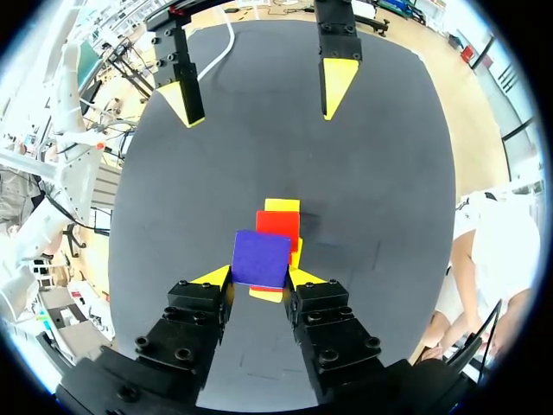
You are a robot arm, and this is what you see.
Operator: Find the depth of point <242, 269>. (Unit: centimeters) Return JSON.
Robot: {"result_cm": 9.1}
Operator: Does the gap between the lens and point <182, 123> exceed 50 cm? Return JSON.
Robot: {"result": false}
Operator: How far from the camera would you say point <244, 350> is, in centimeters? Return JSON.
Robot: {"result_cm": 22.3}
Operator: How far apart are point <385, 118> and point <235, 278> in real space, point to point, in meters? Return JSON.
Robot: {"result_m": 0.324}
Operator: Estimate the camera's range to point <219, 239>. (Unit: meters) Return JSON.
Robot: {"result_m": 0.253}
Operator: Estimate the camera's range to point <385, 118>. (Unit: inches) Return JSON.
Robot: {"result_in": 9.4}
